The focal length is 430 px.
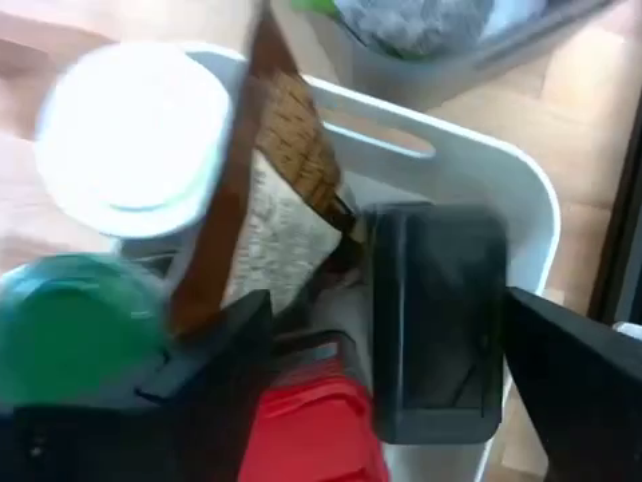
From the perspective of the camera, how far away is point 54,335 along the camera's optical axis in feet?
0.320

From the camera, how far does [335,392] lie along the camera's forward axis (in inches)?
4.66

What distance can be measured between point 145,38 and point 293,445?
0.197 m

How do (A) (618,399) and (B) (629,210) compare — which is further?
(B) (629,210)

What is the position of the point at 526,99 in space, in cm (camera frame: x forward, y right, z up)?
(20.4, 10.0, 6.9)

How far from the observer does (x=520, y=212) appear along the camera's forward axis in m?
0.138

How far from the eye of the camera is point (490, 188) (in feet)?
0.483

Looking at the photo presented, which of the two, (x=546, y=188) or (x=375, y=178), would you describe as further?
(x=375, y=178)

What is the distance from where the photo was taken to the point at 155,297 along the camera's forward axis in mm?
96

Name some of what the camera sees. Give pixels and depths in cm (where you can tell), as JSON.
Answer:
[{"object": "black block", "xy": [436, 322], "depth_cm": 10.3}, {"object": "brown-and-beige packet", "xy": [273, 201]}, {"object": "green lid", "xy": [63, 336], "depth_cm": 9.7}, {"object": "white lid", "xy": [130, 134], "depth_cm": 9.9}]

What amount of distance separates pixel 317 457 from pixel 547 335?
0.229 feet

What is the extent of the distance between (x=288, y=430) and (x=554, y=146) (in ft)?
0.580

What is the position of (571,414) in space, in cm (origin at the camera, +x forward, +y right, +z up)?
(7.7, 4.6, -3.2)

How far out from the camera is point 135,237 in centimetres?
10.1

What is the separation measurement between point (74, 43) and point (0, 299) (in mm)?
168

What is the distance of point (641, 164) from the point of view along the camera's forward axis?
189 millimetres

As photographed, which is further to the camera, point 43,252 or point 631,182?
point 43,252

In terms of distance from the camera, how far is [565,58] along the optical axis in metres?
0.204
